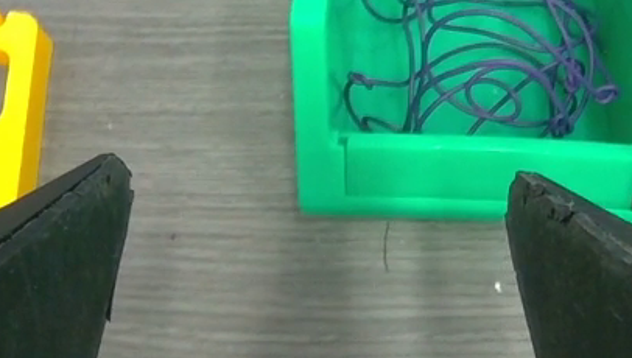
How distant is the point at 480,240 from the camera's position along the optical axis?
239mm

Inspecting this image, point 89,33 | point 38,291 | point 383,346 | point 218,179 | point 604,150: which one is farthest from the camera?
point 89,33

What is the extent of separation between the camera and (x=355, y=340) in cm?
23.2

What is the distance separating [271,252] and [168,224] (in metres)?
0.04

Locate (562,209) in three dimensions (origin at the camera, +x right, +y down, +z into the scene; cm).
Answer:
(4.3, 0.5, 11.6)

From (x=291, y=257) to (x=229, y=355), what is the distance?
0.04m

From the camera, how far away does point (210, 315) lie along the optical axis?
9.42 inches

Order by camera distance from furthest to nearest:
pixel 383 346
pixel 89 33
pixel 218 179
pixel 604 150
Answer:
pixel 89 33 > pixel 218 179 > pixel 383 346 > pixel 604 150

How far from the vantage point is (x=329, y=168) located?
0.21m

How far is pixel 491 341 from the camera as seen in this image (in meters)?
0.23

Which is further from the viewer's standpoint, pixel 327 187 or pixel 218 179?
pixel 218 179

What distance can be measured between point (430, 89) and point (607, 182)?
7.7cm

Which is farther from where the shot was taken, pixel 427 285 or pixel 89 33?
pixel 89 33

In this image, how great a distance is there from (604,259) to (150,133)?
0.20 meters

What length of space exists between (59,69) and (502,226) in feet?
0.62

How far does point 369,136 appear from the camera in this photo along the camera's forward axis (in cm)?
20.8

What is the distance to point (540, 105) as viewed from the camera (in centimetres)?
24.9

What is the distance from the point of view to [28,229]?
105mm

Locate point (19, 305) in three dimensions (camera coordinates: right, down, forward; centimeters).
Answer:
(-4.3, 1.8, 10.0)

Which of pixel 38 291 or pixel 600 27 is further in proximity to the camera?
pixel 600 27

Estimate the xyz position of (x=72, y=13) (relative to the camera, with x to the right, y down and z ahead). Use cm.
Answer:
(-10.7, -7.3, 29.0)

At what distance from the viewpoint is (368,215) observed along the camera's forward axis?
0.22 meters

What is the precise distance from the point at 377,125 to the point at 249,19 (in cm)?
7.6
